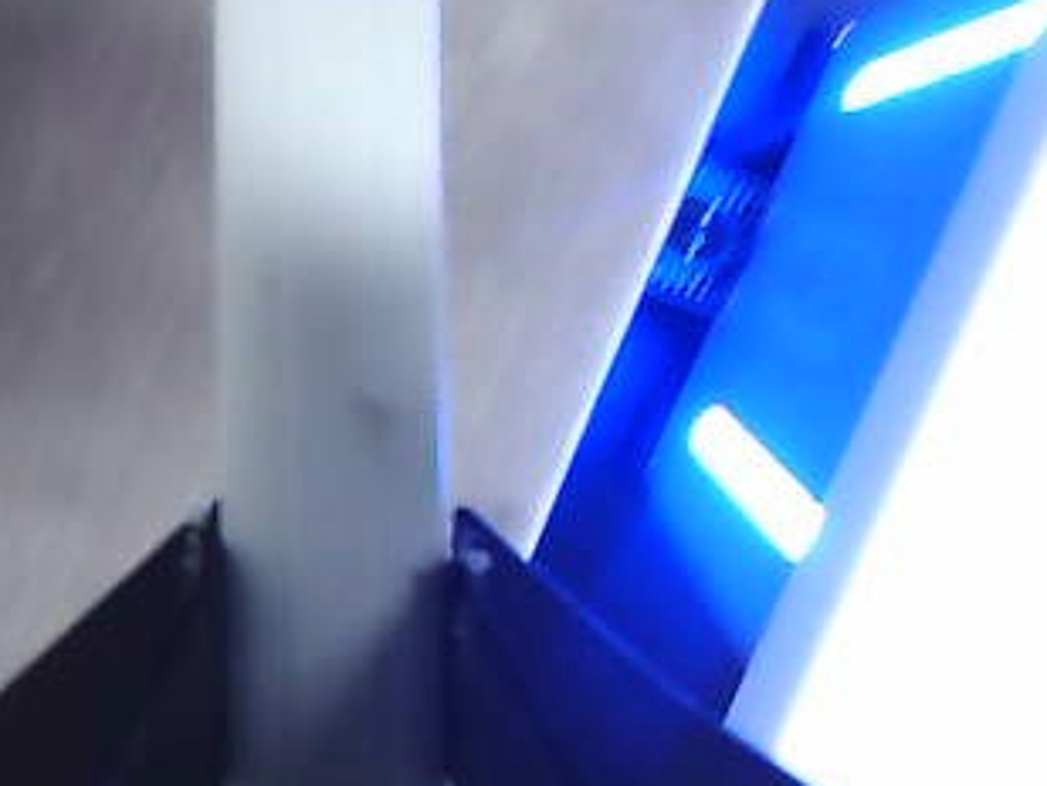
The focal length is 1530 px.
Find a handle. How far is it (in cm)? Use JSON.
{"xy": [326, 116], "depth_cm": 11.4}
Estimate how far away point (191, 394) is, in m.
0.246
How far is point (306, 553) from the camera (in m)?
0.114
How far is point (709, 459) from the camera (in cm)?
78.9
